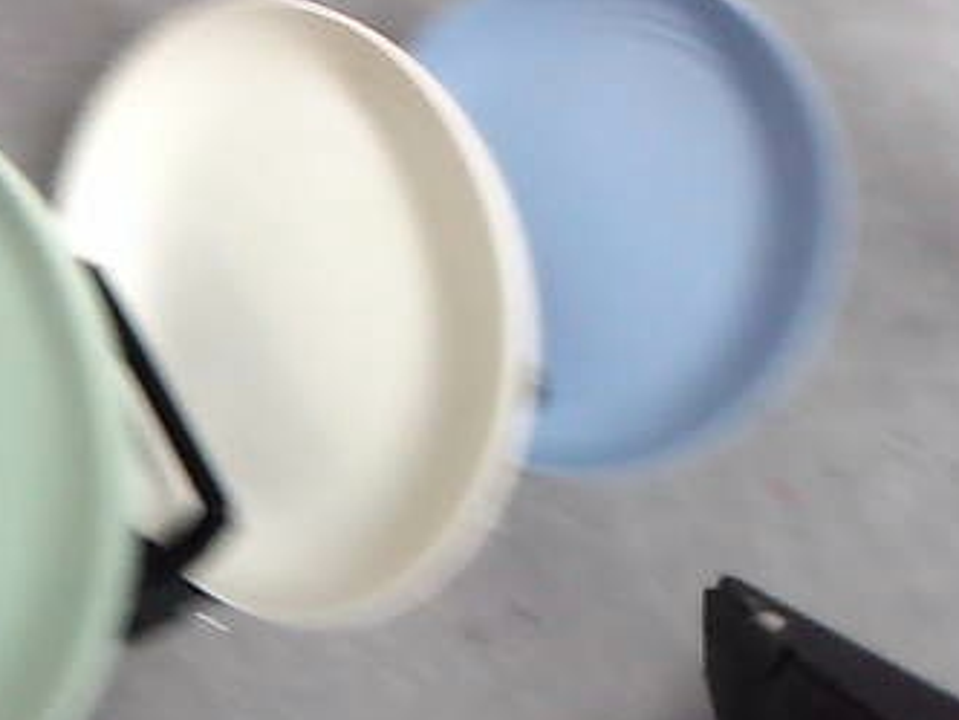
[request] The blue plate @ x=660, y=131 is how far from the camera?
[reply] 511 mm
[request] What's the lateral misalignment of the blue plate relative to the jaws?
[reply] right 130 mm
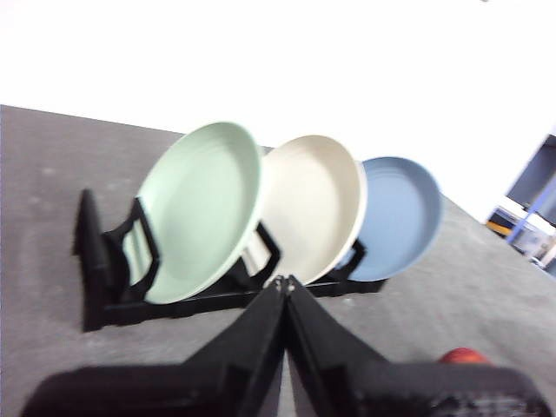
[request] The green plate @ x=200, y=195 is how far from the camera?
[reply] 438 mm
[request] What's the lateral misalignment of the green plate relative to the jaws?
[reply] left 93 mm
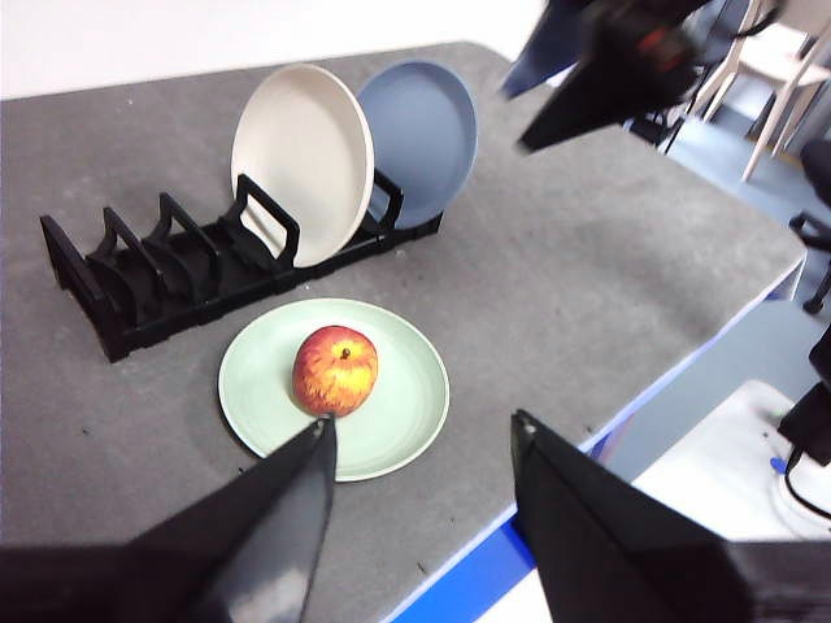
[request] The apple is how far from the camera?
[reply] 477 mm
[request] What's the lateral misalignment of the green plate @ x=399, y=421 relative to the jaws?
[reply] left 23 mm
